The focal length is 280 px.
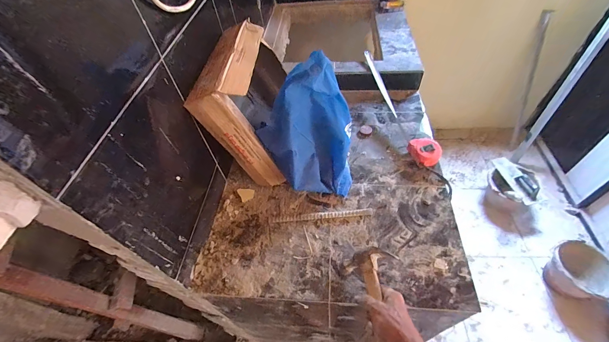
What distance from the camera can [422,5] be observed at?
6.954 ft

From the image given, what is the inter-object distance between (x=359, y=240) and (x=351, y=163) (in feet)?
0.774

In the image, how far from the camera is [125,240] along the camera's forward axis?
0.420 meters

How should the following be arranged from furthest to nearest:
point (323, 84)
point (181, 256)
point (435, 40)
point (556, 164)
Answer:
point (435, 40)
point (556, 164)
point (323, 84)
point (181, 256)

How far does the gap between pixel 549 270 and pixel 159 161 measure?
167.2cm

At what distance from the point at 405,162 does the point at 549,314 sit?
1.049 meters

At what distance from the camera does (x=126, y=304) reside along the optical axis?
0.980 meters

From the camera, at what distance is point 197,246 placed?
2.057 ft

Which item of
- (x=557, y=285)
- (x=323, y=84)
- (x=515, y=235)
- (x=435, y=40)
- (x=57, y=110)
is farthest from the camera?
(x=435, y=40)

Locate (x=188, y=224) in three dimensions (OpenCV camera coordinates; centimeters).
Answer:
(-24.9, 11.5, 59.3)

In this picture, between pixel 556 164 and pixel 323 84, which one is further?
pixel 556 164

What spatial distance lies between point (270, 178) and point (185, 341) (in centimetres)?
95.5

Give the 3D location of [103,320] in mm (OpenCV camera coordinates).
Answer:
(-981, 729, 1348)

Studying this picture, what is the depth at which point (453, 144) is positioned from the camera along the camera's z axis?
6.248ft

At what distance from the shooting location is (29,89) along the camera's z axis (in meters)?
0.291

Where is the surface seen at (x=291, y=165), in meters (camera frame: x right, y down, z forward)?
(-0.030, -0.013, 0.656)

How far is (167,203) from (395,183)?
55.1 centimetres

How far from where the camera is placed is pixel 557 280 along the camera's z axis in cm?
125.5

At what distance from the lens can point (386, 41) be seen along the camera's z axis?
1076 mm

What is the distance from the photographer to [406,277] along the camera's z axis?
59.3cm

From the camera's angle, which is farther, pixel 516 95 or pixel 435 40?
pixel 435 40

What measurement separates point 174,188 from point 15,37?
0.315 m

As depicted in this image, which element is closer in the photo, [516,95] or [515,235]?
[515,235]
